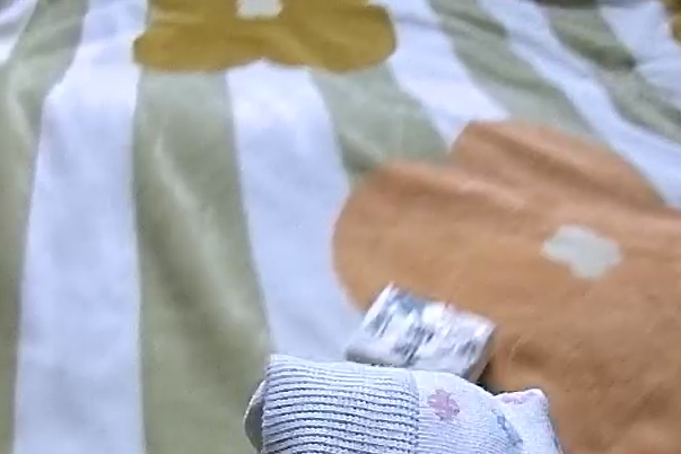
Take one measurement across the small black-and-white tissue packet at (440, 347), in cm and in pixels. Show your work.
Physical span ≈ 6.5 cm
Endpoints: (361, 319), (485, 364)
Apparent span = √((485 − 361)² + (364 − 319)²) = 132 px
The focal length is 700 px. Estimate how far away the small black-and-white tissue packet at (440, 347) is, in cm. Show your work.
Distance from the camera = focal length × physical span / apparent span = 700 × 6.5 / 132 = 34.5 cm
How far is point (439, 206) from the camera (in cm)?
42.9
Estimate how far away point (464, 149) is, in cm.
46.6
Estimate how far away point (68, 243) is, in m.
0.36
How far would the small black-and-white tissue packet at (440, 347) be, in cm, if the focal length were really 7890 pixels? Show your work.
Distance from the camera = focal length × physical span / apparent span = 7890 × 6.5 / 132 = 388.5 cm
